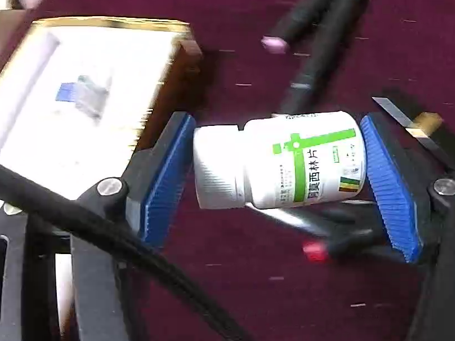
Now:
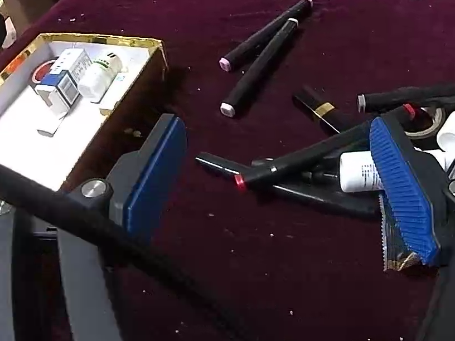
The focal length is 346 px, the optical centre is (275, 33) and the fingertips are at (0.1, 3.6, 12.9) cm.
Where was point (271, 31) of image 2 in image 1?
out of view
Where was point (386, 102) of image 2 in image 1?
out of view
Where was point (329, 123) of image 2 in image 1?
[439, 149]
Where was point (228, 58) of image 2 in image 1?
[278, 34]
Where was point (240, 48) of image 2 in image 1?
[292, 15]
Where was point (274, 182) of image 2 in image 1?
[365, 245]
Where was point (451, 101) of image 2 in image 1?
out of view
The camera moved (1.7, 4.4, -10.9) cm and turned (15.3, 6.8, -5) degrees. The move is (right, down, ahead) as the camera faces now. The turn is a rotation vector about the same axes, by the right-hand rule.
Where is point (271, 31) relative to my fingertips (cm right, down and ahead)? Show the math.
Match in image 1: out of view, so can't triangulate
Depth by eye ≈ 39.0 cm
Right of the camera = (x − centre x) × depth ÷ focal length = (271 − 275) × 39.0 ÷ 346 = -0.5 cm
Down from the camera = (y − centre y) × depth ÷ focal length = (31 − 33) × 39.0 ÷ 346 = -0.2 cm
From the fingertips = (right, down, depth) − fingertips = (-0.5, -0.2, 39.0) − (0.1, 3.6, 12.9) = (-0.6, -3.8, 26.1) cm
If I closed now, would that point be between the fingertips? no
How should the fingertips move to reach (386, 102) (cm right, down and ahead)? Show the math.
Match in image 1: out of view, so can't triangulate
Depth by eye ≈ 26.3 cm
Right of the camera ≈ 8.9 cm
Down from the camera ≈ 5.6 cm
From the fingertips = (right, down, depth) − fingertips = (8.9, 5.6, 26.3) − (0.1, 3.6, 12.9) = (8.8, 2.0, 13.4) cm
If I closed now, would that point be between the fingertips? no
